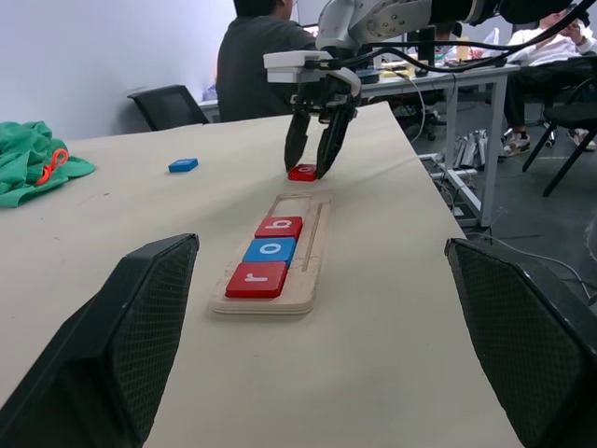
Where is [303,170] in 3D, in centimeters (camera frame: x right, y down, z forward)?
(0.4, -6.0, 39.5)

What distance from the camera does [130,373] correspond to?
0.203 ft

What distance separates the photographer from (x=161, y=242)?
0.287ft

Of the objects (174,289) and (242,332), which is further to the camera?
(242,332)

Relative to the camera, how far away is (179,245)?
87 millimetres

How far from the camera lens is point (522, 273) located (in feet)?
0.229

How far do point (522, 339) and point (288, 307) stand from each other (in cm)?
13.6

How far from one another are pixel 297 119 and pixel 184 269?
32.9 centimetres

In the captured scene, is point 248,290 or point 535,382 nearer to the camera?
point 535,382

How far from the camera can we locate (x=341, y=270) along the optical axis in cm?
23.3

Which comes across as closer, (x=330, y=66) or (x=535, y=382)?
(x=535, y=382)

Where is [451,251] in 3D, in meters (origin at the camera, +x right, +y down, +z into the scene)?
(0.041, 0.007, 0.099)

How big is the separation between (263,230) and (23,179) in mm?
393

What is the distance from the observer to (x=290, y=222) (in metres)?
0.274

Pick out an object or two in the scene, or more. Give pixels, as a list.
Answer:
- person [260,56]

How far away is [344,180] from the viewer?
377 mm

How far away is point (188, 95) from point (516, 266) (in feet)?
4.676

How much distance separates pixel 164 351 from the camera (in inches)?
2.96
